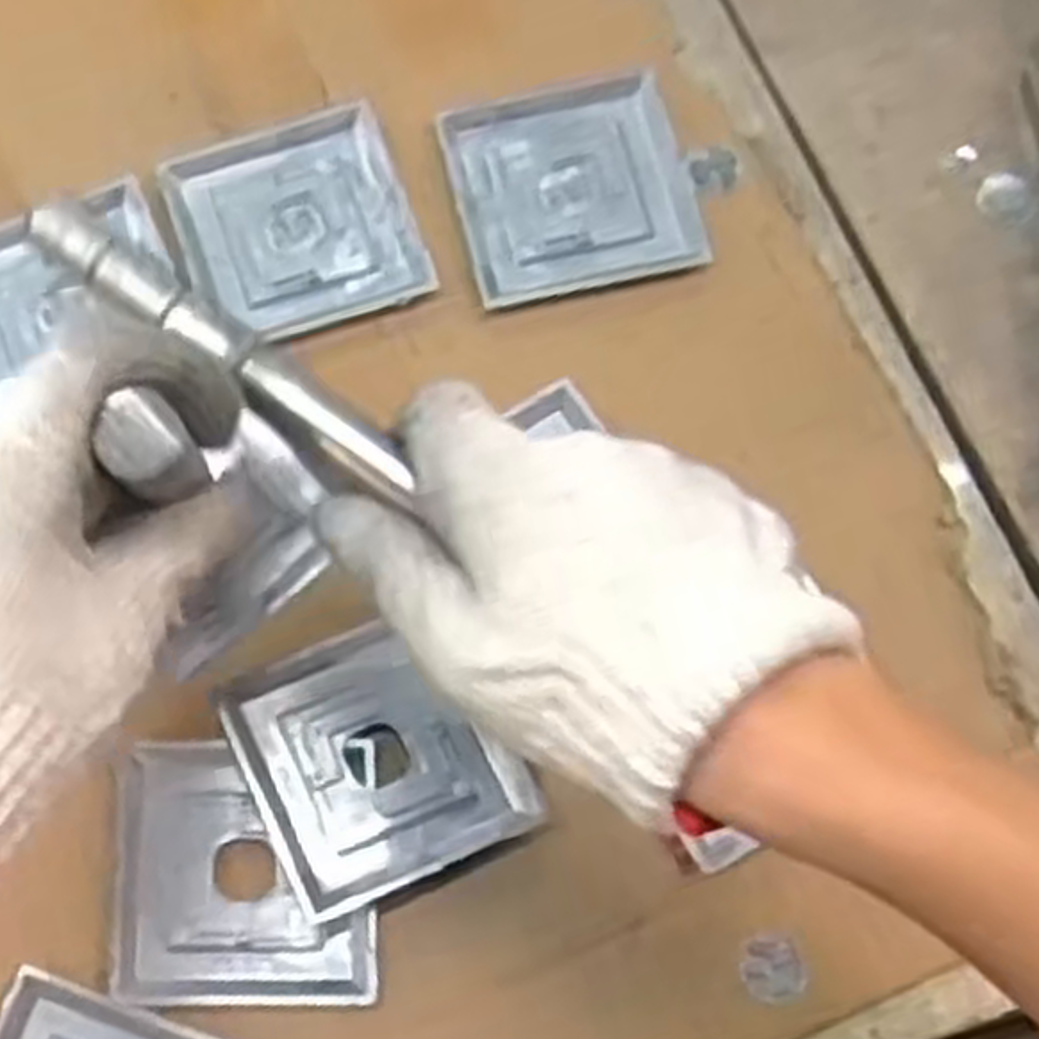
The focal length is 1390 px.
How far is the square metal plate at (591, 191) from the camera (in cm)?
55.1
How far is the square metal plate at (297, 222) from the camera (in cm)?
55.2
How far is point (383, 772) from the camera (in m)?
0.478
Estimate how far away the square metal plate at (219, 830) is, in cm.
48.1
